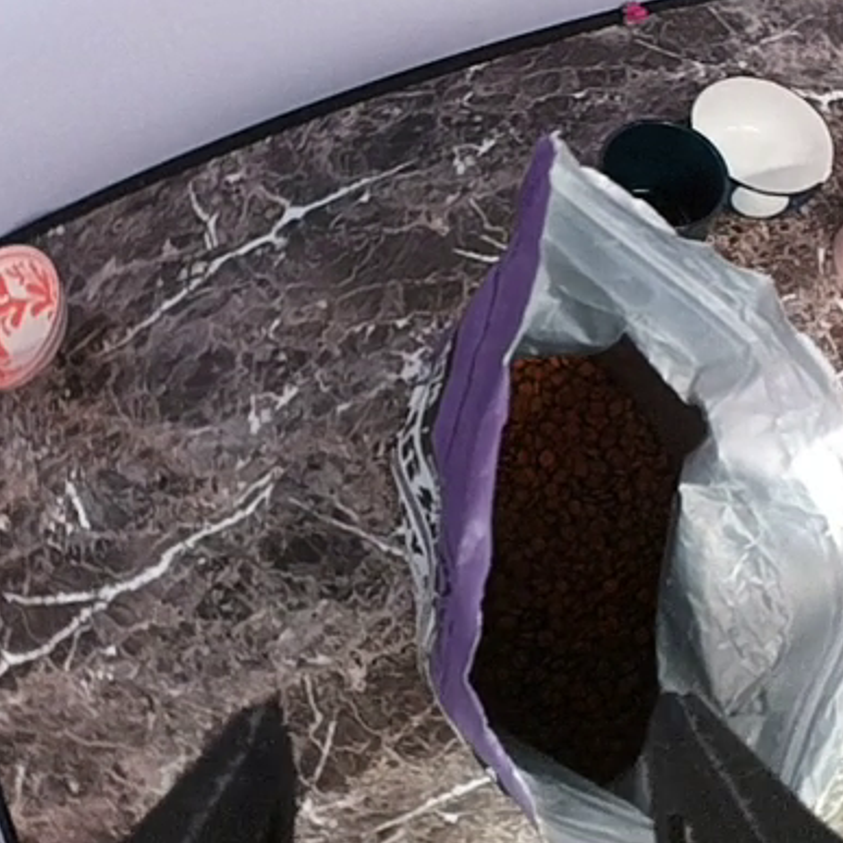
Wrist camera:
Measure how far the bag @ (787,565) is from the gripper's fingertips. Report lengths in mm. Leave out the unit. 133
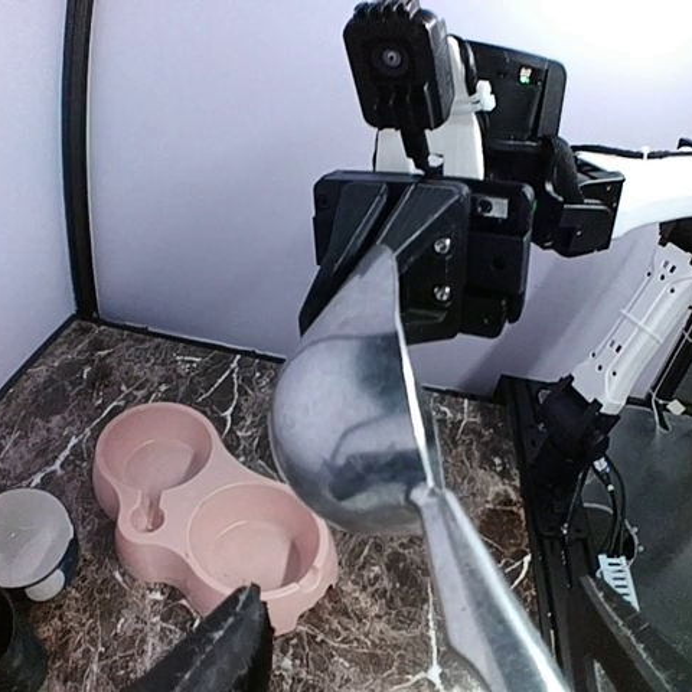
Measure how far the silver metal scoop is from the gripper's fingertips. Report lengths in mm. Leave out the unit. 41
